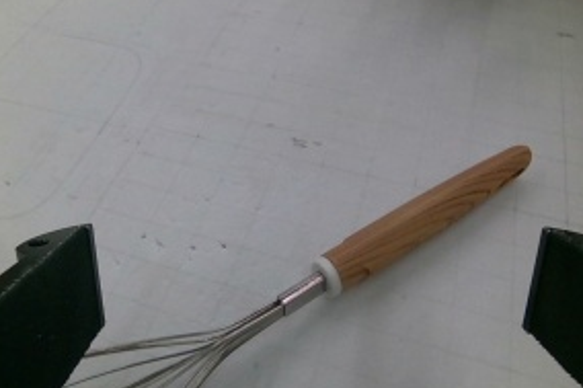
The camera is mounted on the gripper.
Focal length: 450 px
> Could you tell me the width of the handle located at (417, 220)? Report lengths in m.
Probably around 0.017 metres.
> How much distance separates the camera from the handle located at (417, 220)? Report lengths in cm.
Roughly 18.9 centimetres from the viewpoint.
